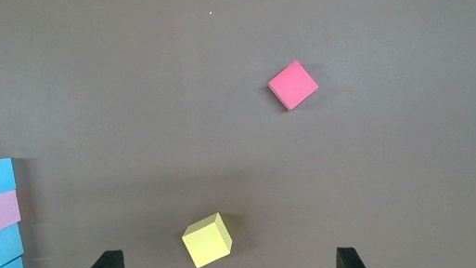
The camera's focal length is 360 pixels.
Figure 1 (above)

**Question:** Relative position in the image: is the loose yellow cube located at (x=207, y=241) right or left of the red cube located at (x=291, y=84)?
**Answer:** Left.

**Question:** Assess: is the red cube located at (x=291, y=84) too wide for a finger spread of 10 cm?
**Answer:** No.

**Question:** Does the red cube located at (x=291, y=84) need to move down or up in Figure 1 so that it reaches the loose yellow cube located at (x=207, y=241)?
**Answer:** Down.

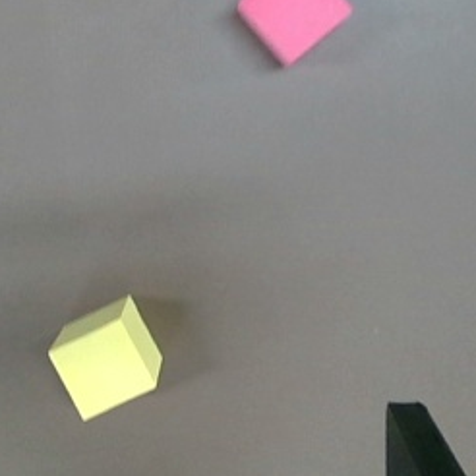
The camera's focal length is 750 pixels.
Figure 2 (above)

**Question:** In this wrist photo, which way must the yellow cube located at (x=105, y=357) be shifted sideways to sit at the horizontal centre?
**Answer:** Right.

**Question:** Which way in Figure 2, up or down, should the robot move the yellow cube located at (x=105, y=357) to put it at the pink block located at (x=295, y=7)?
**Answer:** Up.

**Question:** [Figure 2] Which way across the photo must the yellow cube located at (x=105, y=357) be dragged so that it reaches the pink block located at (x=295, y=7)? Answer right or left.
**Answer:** Right.

